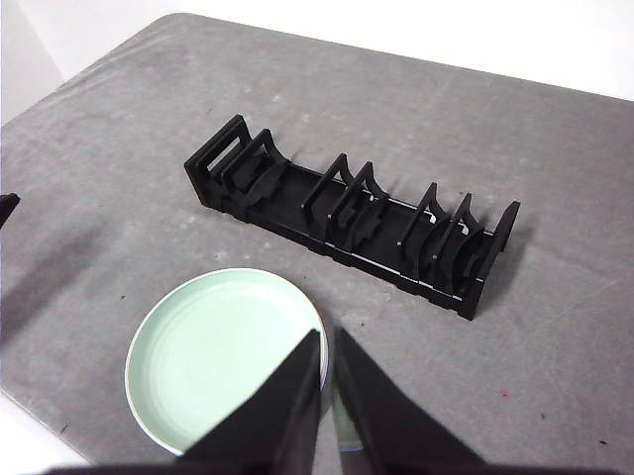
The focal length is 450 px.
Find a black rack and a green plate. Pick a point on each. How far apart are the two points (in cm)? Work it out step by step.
Black rack: at (437, 254), depth ~ 46.6 cm
Green plate: at (208, 345), depth ~ 49.9 cm
Gap in the image plane ~ 26.8 cm
Depth gap = 49.9 - 46.6 = 3.3 cm
Straight-line distance = sqrt(gap in the image plane**2 + depth gap**2) = sqrt(26.8**2 + 3.3**2) = 27.0 cm
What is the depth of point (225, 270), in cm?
52.5
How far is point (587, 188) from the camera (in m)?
0.596
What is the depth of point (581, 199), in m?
0.585
